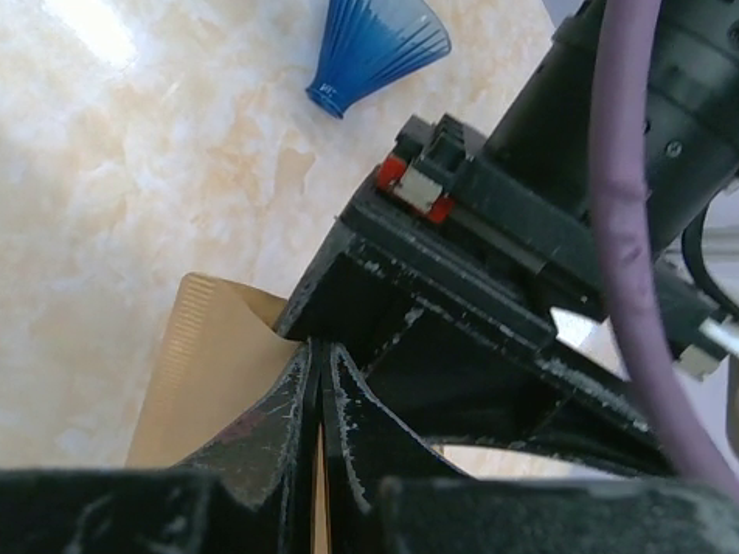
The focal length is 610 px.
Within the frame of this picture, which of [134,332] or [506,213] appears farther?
[134,332]

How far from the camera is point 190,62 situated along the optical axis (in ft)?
1.185

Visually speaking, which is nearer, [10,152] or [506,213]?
[506,213]

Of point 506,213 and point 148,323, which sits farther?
point 148,323

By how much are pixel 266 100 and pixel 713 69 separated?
304 mm

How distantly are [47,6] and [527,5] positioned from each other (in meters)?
0.423

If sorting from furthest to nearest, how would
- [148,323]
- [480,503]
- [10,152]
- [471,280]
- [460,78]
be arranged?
[460,78], [148,323], [10,152], [471,280], [480,503]

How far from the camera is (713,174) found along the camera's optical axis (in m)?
0.150

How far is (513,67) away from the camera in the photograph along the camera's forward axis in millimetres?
561

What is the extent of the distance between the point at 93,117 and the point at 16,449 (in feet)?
0.601

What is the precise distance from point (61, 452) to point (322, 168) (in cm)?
24.3

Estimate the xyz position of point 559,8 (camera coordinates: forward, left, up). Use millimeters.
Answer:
(614, -189, 267)

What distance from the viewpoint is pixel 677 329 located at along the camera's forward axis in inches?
5.82

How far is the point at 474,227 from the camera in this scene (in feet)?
0.474

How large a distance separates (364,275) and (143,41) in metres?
0.276

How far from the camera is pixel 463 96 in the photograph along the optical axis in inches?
20.45

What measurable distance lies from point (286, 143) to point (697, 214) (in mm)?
292

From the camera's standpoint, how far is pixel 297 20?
1.339 ft

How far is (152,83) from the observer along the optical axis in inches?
13.66

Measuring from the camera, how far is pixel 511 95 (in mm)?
562

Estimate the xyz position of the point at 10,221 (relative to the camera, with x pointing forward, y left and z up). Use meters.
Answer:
(0.301, 0.185, 0.029)

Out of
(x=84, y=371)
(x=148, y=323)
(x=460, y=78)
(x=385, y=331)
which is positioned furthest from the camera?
(x=460, y=78)

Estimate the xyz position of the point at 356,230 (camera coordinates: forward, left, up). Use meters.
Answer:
(0.126, 0.003, 0.010)
